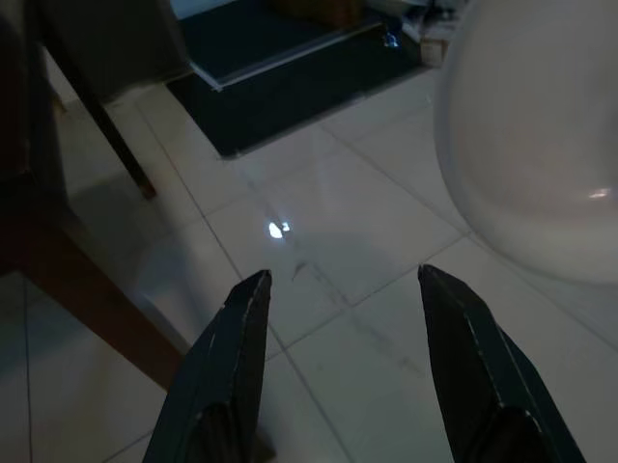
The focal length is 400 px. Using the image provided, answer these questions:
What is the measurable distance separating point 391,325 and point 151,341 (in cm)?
59.7

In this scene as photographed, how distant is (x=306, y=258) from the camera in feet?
3.303

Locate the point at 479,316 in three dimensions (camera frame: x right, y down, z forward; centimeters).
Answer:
(3.4, 1.8, 8.1)

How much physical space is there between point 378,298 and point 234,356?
85.3 cm

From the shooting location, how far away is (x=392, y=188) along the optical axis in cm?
111.8

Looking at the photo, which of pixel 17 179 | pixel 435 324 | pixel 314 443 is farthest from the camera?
pixel 314 443

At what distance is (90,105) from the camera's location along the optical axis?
103.2cm

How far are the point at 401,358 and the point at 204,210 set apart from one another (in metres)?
0.713

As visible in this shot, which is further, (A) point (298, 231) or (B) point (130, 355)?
(A) point (298, 231)

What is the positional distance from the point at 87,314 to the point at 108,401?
686mm

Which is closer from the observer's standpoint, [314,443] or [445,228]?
[314,443]

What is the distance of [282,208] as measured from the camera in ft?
3.731

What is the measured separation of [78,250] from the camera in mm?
274

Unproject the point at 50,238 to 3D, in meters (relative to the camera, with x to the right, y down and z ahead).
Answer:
(-0.172, 0.006, 0.257)

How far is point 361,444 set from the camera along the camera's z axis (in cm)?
71.8

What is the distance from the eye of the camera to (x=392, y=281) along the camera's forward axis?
0.921 meters

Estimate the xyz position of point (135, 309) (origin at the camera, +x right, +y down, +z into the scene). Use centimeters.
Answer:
(-15.1, 6.8, 33.2)

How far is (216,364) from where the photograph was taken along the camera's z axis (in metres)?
0.072

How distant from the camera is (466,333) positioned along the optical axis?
7.9cm

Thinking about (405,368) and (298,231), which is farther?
(298,231)

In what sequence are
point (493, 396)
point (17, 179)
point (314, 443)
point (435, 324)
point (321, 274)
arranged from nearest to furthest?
1. point (493, 396)
2. point (435, 324)
3. point (17, 179)
4. point (314, 443)
5. point (321, 274)

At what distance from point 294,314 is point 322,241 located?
8.56 inches
